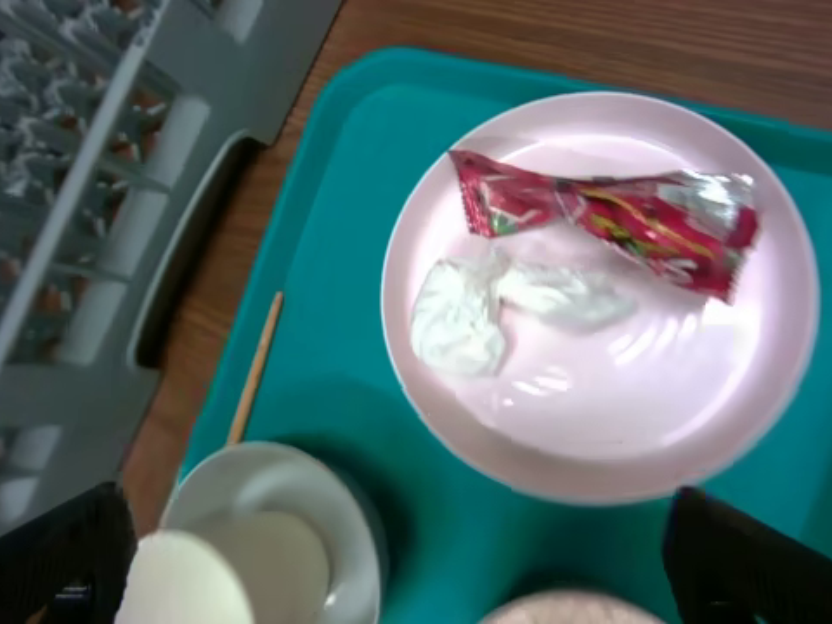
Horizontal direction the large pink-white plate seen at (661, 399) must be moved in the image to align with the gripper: left.
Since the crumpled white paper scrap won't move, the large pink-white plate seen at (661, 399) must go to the left in the image to meet it.
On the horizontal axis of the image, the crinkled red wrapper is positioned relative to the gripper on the right.
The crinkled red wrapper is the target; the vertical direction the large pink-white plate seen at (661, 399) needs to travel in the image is up.
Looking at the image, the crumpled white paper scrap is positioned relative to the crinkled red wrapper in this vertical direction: down.
